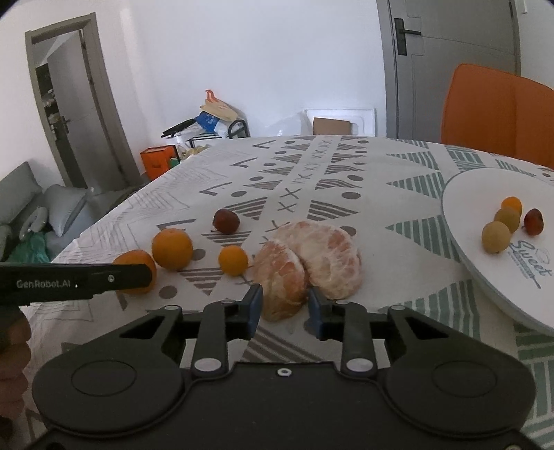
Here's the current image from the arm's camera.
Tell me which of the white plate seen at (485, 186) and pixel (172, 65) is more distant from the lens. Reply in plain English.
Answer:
Between the white plate seen at (485, 186) and pixel (172, 65), the object deeper in the scene is pixel (172, 65).
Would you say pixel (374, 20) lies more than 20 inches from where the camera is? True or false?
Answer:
true
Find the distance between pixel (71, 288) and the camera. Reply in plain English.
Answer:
The distance from the camera to pixel (71, 288) is 4.2 inches.
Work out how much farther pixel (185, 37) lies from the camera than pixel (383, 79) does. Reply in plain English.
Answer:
The additional distance from the camera to pixel (185, 37), beyond pixel (383, 79), is 9.8 inches.
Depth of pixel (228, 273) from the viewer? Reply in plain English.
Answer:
Seen from the camera, pixel (228, 273) lies at a depth of 7.8 inches.
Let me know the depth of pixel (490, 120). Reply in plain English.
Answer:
In camera coordinates, pixel (490, 120) has a depth of 17.6 inches.
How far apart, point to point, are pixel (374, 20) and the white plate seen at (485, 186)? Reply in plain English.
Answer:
The vector from pixel (374, 20) to the white plate seen at (485, 186) has a length of 58.1 inches.
